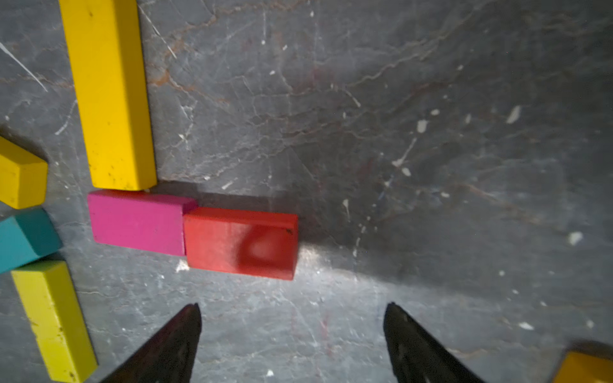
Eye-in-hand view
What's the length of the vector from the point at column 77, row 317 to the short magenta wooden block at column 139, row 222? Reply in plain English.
That's roughly 4.5 inches.

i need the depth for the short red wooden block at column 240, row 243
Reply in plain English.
That's 4.4 inches.

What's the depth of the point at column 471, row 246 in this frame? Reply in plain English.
About 4.2 inches from the camera.

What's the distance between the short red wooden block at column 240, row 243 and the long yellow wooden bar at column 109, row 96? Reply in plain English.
Around 3.6 inches.

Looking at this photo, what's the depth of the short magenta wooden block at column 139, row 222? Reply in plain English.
4.6 inches or so.

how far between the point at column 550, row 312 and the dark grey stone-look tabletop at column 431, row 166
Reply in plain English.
It comes to 3.7 inches.

